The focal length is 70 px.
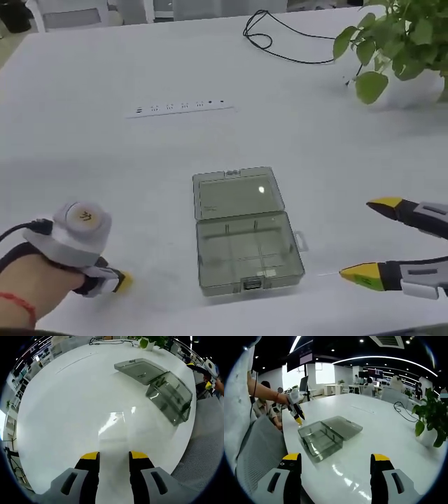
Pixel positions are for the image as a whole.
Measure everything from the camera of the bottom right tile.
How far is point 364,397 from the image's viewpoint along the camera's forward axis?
3.290 ft

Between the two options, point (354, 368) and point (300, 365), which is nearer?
point (300, 365)

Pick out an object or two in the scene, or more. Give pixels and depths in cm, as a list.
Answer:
- table (371, 430): 33.5 cm
- box (319, 440): 29.1 cm

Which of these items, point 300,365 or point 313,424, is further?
point 300,365

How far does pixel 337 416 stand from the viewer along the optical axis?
0.404m

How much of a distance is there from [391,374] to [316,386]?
6203 mm

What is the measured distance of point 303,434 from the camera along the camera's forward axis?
0.298m

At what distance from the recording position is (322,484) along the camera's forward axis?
0.466 feet

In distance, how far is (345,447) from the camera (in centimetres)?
25.9

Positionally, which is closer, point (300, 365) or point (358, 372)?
point (300, 365)

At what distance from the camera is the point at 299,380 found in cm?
374.3

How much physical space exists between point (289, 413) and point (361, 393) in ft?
6.863

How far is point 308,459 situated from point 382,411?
0.630 metres

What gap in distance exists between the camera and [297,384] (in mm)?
3811

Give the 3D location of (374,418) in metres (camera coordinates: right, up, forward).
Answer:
(0.253, 0.025, 0.443)

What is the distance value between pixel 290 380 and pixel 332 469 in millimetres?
5095

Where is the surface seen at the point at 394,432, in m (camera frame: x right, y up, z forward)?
(0.311, -0.055, 0.306)

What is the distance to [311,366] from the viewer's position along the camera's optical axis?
3.812 metres
